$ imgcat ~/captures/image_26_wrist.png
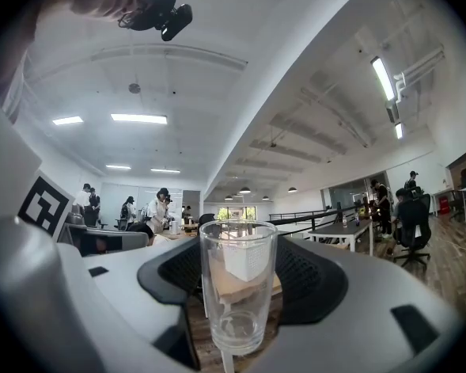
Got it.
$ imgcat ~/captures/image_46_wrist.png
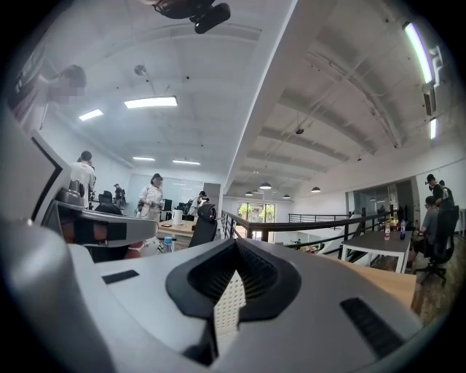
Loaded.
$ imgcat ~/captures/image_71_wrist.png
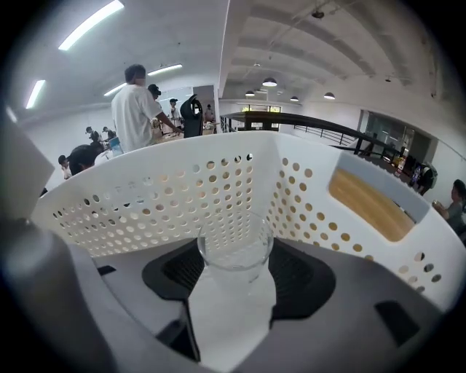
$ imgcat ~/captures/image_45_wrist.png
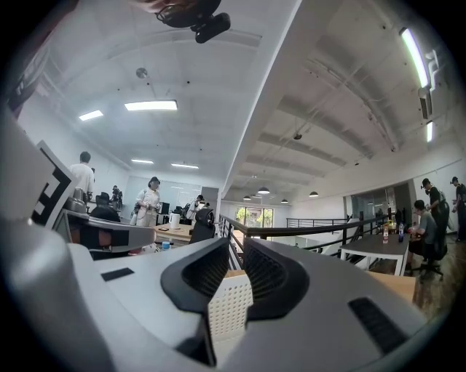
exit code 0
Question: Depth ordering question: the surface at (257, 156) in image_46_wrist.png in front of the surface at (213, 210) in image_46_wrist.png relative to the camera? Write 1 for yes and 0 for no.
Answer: 0

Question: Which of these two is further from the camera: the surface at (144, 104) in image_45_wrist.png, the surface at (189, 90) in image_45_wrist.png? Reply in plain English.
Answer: For the surface at (144, 104) in image_45_wrist.png versus the surface at (189, 90) in image_45_wrist.png, the deeper object is the surface at (189, 90) in image_45_wrist.png.

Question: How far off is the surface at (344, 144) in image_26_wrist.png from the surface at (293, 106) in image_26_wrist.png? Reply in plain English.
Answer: The Euclidean distance from the surface at (293, 106) in image_26_wrist.png to the surface at (344, 144) in image_26_wrist.png measures 3.60 metres.

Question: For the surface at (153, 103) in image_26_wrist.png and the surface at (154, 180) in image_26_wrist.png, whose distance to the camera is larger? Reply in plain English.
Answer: Of the surface at (153, 103) in image_26_wrist.png and the surface at (154, 180) in image_26_wrist.png, the one farther from the camera is the surface at (154, 180) in image_26_wrist.png.

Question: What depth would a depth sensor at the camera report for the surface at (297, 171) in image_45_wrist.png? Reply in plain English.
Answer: The distance from the camera to the surface at (297, 171) in image_45_wrist.png is 5.28 metres.

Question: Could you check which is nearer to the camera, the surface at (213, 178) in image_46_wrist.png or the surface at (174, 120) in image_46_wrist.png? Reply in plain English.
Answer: Looking at the surface at (213, 178) in image_46_wrist.png and the surface at (174, 120) in image_46_wrist.png, the camera sits closer to the surface at (174, 120) in image_46_wrist.png.

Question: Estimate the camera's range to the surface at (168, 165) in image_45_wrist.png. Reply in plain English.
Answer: The distance from the camera to the surface at (168, 165) in image_45_wrist.png is 5.46 metres.

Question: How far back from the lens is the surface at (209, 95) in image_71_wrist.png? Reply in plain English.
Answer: From the lens, the surface at (209, 95) in image_71_wrist.png is about 3.96 metres away.

